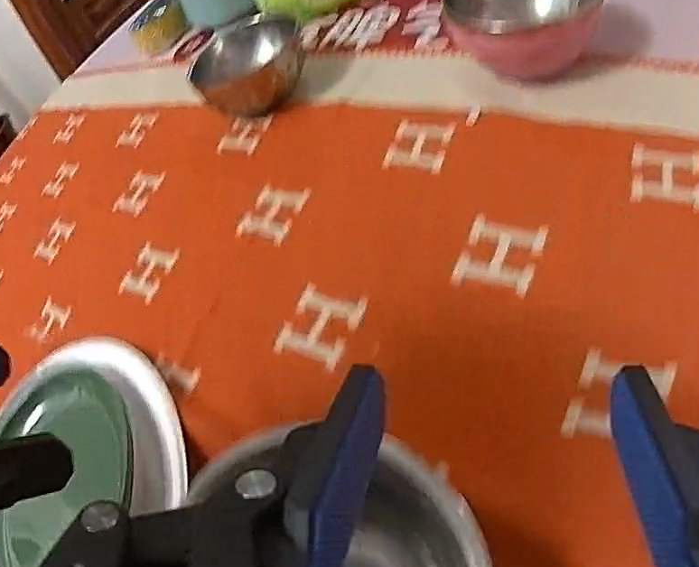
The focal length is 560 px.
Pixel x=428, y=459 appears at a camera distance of 10 inches.
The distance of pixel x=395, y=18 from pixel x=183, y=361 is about 15 inches.
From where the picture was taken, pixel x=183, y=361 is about 14 inches away.
